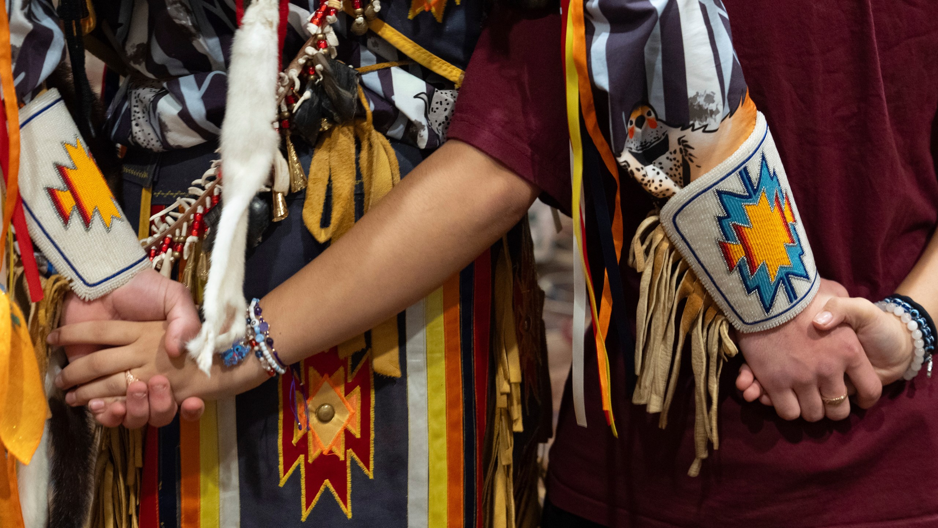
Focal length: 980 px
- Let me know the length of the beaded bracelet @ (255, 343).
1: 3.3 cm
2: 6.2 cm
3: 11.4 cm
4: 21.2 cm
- 2
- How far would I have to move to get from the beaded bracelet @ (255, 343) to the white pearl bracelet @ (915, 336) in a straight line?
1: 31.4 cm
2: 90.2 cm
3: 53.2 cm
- 3
